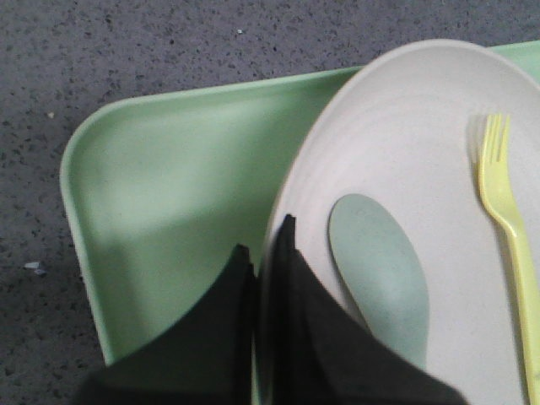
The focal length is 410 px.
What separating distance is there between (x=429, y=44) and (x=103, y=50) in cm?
14.6

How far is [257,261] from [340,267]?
0.039 m

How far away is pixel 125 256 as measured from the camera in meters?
0.169

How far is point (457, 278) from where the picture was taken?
214 millimetres

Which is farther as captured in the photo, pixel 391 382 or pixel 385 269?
pixel 385 269

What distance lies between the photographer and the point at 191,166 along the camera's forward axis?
19.1cm

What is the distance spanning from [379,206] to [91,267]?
0.125m

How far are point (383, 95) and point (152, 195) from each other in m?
0.110

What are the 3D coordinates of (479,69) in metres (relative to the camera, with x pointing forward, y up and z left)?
(0.197, 0.054, -0.099)

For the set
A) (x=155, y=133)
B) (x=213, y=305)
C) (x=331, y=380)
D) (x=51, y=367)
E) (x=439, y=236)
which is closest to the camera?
(x=331, y=380)

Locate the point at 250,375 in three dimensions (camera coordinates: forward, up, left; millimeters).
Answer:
(95, -44, 5)

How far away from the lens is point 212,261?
0.183m

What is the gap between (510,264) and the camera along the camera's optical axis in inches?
9.09

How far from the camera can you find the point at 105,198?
0.563ft

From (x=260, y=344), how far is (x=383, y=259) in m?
0.093

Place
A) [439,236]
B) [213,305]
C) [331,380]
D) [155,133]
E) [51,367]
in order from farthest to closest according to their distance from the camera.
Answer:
[439,236]
[155,133]
[51,367]
[213,305]
[331,380]

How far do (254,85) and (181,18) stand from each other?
0.170ft

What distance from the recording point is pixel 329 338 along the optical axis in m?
0.076

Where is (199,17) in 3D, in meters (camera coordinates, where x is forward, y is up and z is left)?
(0.218, 0.087, 0.037)

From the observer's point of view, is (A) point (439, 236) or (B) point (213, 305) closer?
(B) point (213, 305)

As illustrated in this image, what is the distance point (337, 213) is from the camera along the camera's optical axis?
0.178 m

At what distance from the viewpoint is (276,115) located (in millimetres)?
213

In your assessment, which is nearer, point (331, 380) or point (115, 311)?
point (331, 380)
